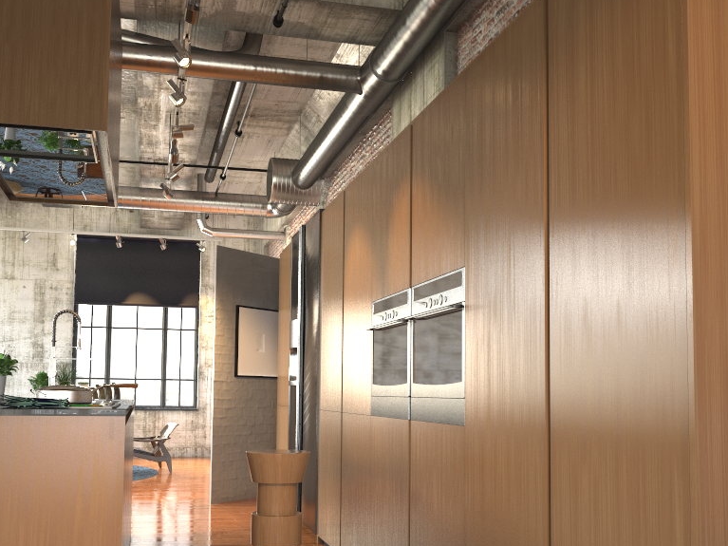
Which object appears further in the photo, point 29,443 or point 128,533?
point 128,533

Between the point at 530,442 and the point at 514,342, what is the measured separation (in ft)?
1.45

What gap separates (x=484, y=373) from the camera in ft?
12.9

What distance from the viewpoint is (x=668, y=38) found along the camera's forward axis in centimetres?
269

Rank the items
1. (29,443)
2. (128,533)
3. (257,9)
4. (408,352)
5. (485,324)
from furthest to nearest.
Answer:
(257,9) > (128,533) > (408,352) > (485,324) > (29,443)

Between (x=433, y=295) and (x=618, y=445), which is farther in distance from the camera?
(x=433, y=295)

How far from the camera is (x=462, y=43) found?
7056 mm

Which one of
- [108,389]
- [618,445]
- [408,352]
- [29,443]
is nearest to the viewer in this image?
[618,445]

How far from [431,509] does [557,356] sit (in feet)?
5.40

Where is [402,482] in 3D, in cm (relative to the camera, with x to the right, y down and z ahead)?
(24, 127, 504)

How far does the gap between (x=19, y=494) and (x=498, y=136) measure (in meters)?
2.63

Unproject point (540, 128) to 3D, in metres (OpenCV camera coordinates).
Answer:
(0.72, -0.59, 3.51)

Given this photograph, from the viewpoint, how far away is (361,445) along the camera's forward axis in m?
6.03

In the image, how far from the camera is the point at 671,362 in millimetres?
2555

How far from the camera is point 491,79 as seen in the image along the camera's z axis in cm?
405

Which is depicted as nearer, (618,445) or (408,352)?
(618,445)

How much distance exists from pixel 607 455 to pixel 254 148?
1149 centimetres

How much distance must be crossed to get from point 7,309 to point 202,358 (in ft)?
12.9

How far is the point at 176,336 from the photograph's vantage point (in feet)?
56.7

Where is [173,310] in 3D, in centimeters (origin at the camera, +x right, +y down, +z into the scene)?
(-395, 79, 1733)

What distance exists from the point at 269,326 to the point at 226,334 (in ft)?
2.60

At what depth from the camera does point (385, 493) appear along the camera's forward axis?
5374 millimetres

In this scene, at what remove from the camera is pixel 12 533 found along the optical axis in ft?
11.2
